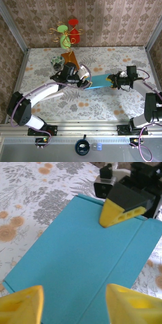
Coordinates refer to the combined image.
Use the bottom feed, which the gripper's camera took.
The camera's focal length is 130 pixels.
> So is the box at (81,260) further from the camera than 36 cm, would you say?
no
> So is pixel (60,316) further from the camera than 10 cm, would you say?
yes
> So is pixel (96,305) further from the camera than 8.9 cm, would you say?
yes
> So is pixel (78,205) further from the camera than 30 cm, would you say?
no
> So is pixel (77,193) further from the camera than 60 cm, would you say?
no
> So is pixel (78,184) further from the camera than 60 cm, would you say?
no
